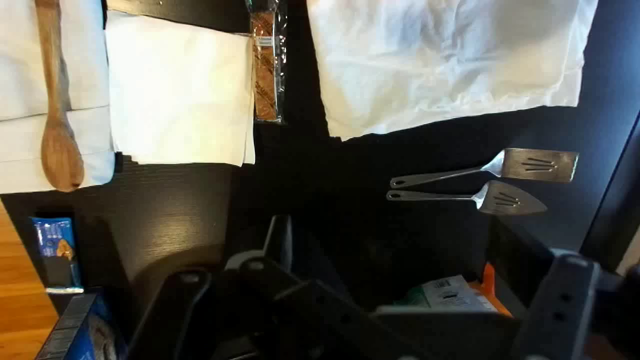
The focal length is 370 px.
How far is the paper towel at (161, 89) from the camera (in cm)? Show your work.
True size ≈ 16.9 cm
Edges: (109, 89), (253, 89)
Apparent size = 253 - 109 = 144 px
Distance from the camera = focal length * true size / apparent size = 370 * 16.9 / 144 = 43.4 cm
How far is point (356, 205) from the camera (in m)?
0.58
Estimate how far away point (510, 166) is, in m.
0.59
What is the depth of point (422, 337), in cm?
8.7
